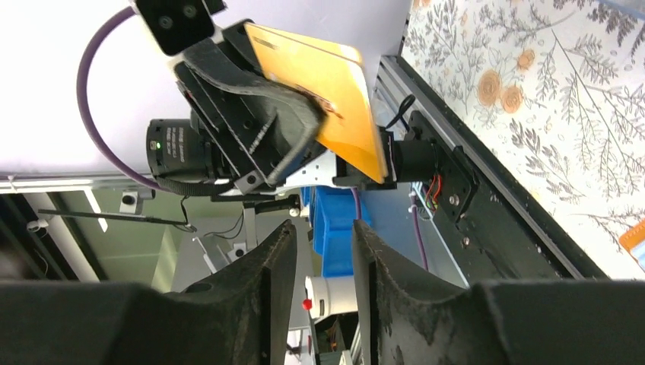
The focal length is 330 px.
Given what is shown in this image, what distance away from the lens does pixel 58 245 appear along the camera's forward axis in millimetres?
2793

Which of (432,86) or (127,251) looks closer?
(432,86)

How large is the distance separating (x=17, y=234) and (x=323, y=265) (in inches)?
107.98

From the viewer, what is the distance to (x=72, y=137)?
697mm

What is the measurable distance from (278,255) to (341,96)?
61mm

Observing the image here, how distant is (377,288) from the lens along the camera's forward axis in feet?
0.258

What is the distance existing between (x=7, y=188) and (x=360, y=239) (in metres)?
0.935

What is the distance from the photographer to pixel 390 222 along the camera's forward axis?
67.5 centimetres

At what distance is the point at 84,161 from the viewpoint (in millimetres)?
740

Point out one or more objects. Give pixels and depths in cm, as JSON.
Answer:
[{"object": "card", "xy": [327, 92], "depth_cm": 12.7}]

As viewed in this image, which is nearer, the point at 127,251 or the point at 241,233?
the point at 241,233

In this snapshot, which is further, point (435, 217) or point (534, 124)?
point (435, 217)

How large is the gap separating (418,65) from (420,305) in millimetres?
554

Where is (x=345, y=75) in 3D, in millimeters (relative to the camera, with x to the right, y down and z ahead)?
(7, -37, 110)

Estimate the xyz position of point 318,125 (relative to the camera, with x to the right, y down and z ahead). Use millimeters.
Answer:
(-3, -26, 141)

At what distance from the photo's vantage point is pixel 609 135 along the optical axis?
0.803 feet

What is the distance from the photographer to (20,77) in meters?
0.605

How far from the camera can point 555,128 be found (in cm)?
28.9
